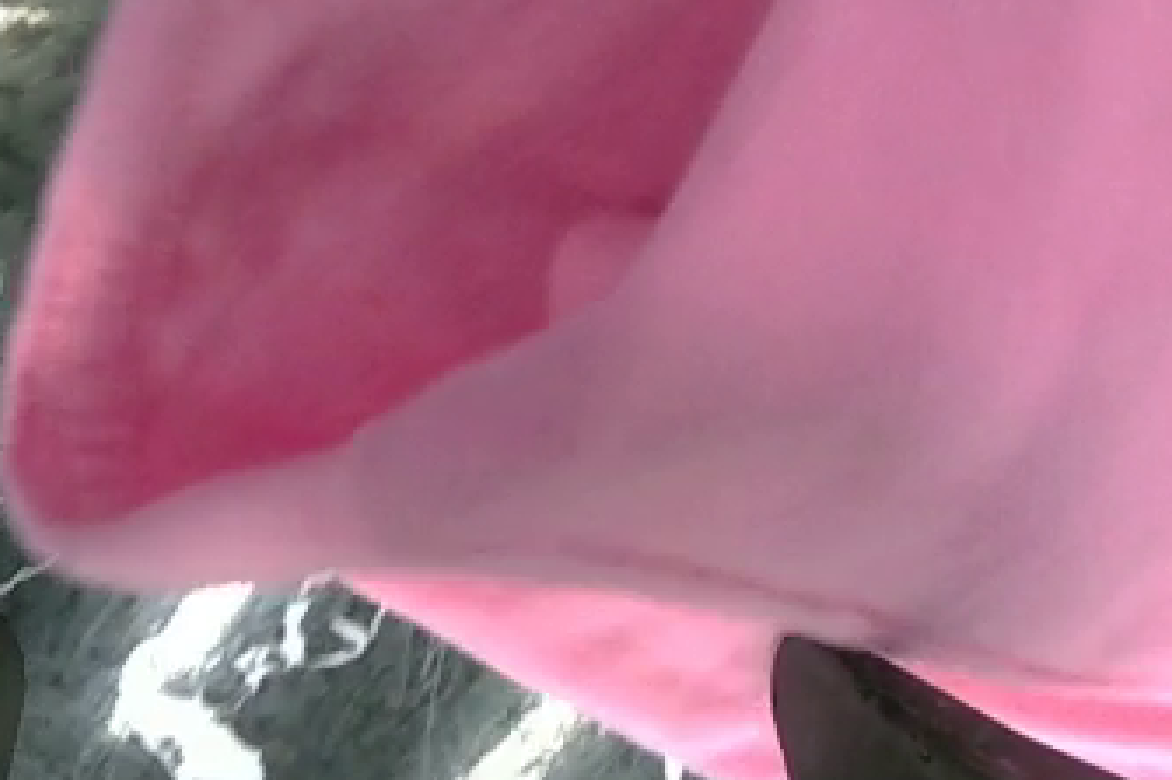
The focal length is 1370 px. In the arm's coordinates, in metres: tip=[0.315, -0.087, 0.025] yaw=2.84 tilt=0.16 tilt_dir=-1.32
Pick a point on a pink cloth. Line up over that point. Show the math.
Pink cloth: at (753, 134)
Spot straight below the gripper: (400, 635)
Gap right in the picture ≈ 0.028 m
Gap up in the picture ≈ 0.060 m
Picture right, in the arm's axes = (cos(yaw), sin(yaw)) = (cos(2.84), sin(2.84)) = (-0.955, 0.297)
Picture up, in the arm's axes = (-sin(yaw), cos(yaw)) = (-0.297, -0.955)
Move = gap right · picture right + gap up · picture up = 0.028 · (-0.955, 0.297) + 0.060 · (-0.297, -0.955) = (-0.045, -0.049) m
New position = tip + move = (0.315, -0.087) + (-0.045, -0.049) = (0.270, -0.136) m
Distance to move = √((-0.045)² + (-0.049)²) = 0.067 m
Lined up before moving (within 0.02 m)? 0.067 ≥ 0.02, so no
